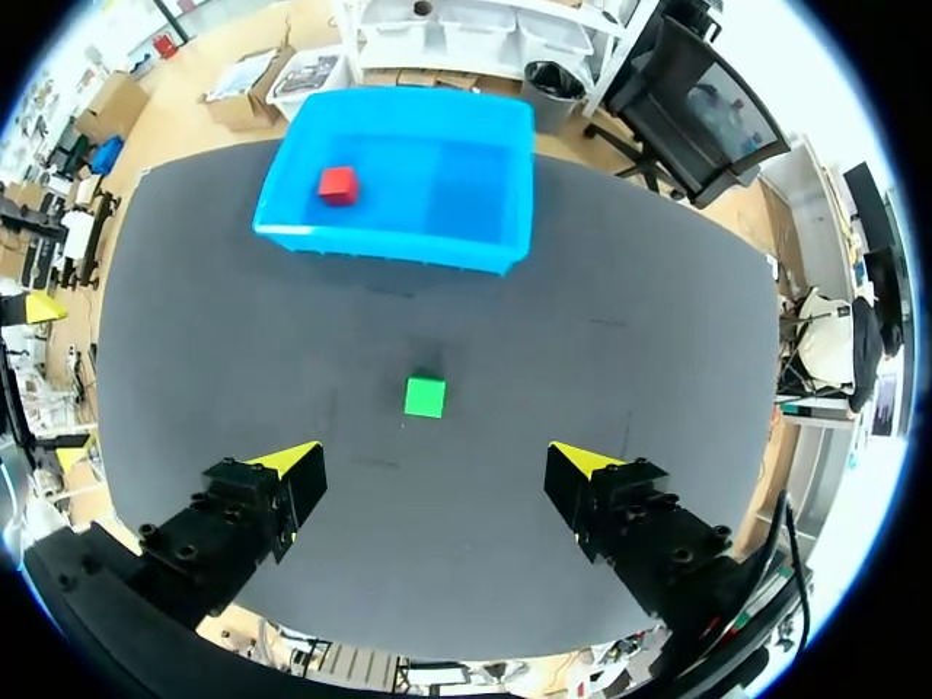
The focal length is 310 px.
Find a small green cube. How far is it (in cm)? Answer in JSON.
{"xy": [425, 392], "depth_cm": 24.3}
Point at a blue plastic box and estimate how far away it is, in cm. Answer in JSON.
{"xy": [441, 159], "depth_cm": 28.2}
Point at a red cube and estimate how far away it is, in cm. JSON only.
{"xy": [338, 190], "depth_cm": 24.8}
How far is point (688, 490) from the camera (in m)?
0.270
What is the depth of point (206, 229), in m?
0.271
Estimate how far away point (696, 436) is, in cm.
27.4
